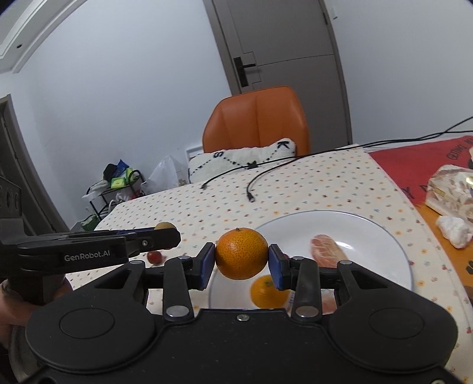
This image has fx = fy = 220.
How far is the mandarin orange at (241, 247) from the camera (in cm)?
13.5
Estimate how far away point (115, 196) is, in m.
1.89
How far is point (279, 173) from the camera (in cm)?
48.9
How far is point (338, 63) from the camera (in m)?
1.36
